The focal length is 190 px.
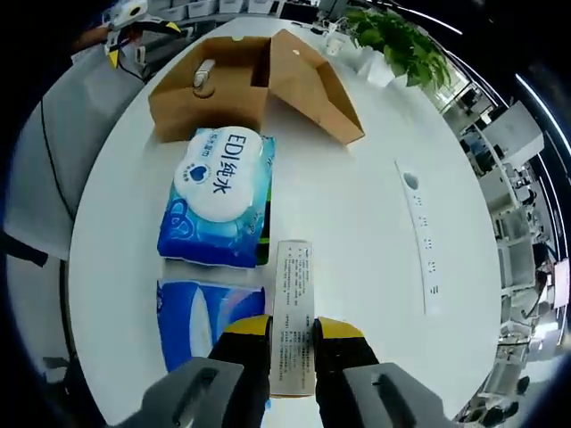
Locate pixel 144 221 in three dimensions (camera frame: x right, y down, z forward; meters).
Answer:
(-0.182, -0.010, 0.175)

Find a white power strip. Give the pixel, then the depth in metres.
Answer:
[421, 240], 0.278 metres

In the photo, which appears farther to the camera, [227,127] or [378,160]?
[378,160]

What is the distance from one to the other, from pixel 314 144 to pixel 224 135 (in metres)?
0.156

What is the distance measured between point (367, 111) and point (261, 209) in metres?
0.383

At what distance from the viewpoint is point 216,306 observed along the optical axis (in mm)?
125

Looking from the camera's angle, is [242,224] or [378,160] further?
[378,160]

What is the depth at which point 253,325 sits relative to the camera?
0.298 feet

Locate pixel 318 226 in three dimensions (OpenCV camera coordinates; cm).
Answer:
(2.8, -0.5, 23.2)

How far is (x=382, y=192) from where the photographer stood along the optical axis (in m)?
0.283

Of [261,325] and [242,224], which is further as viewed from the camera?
[242,224]

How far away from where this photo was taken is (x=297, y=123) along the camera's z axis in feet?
0.925

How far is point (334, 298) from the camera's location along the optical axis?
209 mm

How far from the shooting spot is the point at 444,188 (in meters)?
0.363

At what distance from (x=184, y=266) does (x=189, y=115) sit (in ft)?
0.608

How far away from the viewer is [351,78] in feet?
1.386

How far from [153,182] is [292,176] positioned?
19.1 centimetres

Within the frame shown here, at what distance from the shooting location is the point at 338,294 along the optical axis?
212mm
